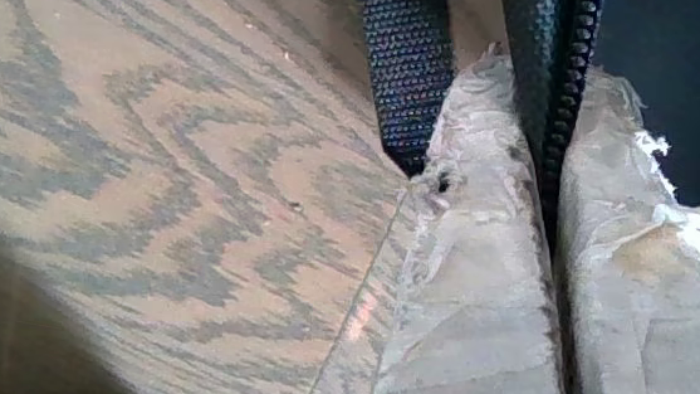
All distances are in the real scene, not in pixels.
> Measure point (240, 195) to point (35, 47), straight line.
9 centimetres
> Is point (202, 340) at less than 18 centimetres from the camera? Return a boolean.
false
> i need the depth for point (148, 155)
31 centimetres
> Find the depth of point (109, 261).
34 centimetres
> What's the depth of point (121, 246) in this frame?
34 centimetres
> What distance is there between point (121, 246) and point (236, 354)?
6 centimetres
